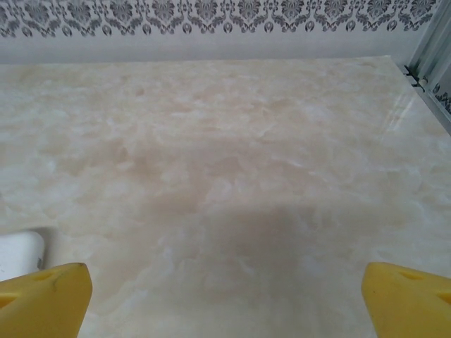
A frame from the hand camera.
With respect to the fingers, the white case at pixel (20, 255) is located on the left.
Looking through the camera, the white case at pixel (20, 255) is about 0.20 m away.
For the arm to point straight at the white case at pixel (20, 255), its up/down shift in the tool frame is 0.07 m down.
